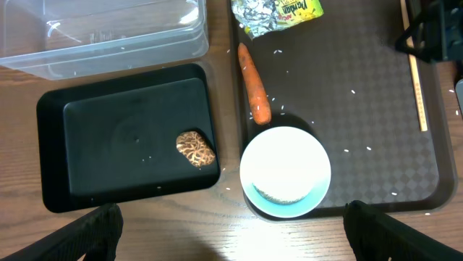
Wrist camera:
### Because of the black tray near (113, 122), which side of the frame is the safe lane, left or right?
Right.

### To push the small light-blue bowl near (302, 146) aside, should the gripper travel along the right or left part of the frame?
Right.

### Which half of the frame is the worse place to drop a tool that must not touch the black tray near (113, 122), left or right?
Left.

